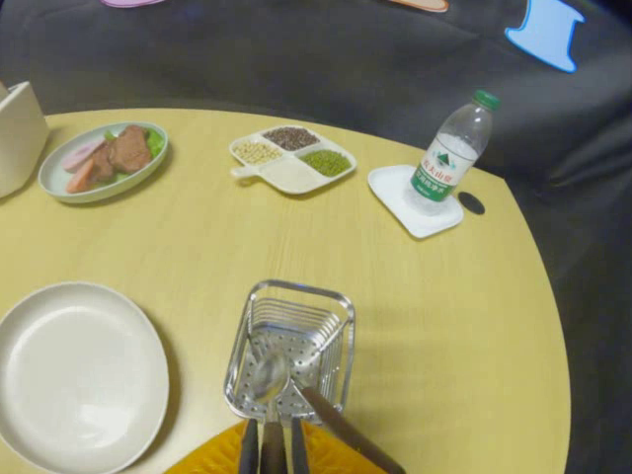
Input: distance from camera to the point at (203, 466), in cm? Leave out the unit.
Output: 7.7
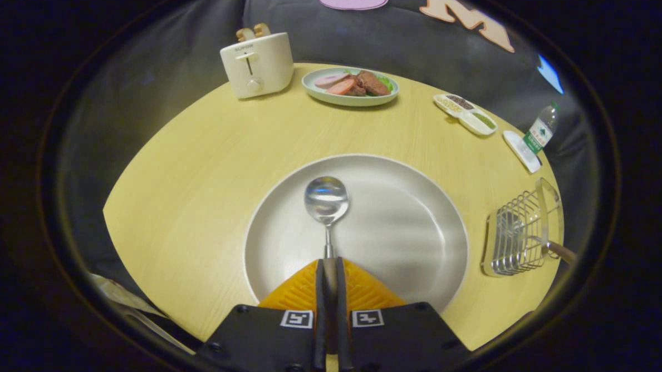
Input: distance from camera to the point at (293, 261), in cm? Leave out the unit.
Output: 15.6
